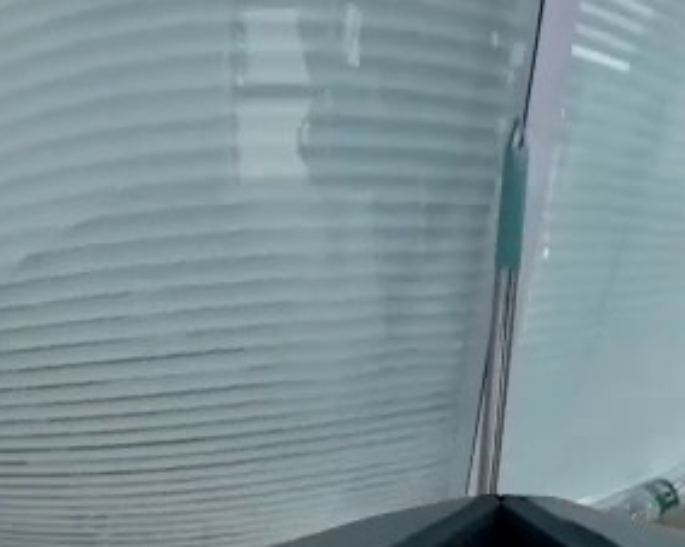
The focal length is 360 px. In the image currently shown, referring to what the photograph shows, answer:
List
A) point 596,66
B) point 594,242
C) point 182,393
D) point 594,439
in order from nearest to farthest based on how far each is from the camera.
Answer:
point 596,66, point 594,242, point 182,393, point 594,439

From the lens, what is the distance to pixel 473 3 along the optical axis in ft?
0.796

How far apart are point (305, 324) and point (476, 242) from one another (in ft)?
0.583

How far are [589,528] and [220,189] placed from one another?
312 millimetres

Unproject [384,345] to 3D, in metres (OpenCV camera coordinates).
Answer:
(0.040, 0.073, 0.369)

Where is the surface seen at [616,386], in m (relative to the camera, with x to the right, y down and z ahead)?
(0.407, 0.173, 0.429)

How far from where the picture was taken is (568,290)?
1.154 ft

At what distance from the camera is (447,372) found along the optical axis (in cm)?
38.8

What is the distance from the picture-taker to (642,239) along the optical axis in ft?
1.075

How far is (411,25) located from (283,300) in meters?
0.246

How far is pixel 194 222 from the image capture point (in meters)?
0.312

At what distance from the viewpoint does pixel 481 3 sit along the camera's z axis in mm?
242

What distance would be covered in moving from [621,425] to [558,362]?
270 millimetres

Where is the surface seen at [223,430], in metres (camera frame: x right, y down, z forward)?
(-0.139, 0.165, 0.402)

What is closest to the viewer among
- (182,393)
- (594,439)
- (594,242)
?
(594,242)

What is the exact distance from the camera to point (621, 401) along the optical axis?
44.6 centimetres

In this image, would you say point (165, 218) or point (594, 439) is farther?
point (594, 439)

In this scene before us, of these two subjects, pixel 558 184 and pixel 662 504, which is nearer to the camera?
pixel 558 184

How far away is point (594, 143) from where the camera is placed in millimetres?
285

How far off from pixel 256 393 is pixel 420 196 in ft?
0.839

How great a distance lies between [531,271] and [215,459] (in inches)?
16.48

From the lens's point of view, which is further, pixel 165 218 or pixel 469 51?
pixel 165 218

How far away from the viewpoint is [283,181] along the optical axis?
11.89 inches
